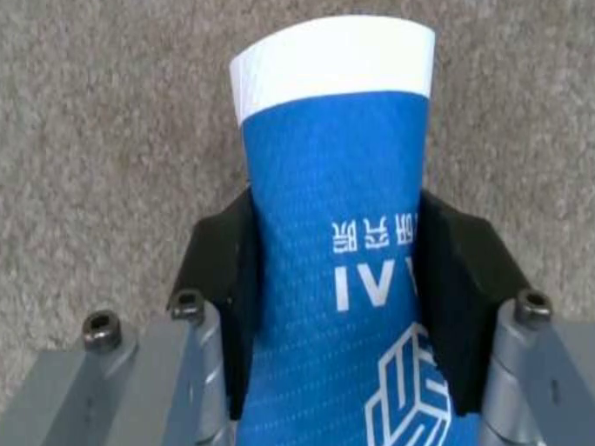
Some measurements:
Looking through the camera, the spot at pixel column 539, row 111 is about 16 cm away.
Looking through the camera, the spot at pixel column 339, row 341 is about 11 cm away.
Looking through the camera, the spot at pixel column 245, row 256 is about 11 cm away.
Looking through the camera, the spot at pixel column 307, row 208 is about 11 cm away.
Looking through the camera, the spot at pixel column 432, row 20 is about 15 cm away.
